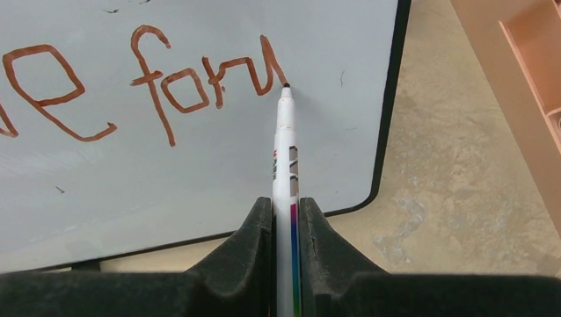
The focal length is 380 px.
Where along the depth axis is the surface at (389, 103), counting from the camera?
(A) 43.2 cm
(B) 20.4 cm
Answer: B
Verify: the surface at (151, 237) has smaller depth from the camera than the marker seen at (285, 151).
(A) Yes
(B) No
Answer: B
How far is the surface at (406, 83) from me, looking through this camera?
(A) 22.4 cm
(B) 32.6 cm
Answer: B
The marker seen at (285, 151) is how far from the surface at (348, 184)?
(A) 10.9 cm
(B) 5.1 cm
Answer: A
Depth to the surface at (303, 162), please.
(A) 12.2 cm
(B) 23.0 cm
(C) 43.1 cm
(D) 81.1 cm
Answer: B
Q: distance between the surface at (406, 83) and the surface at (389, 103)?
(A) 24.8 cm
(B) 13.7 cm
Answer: B
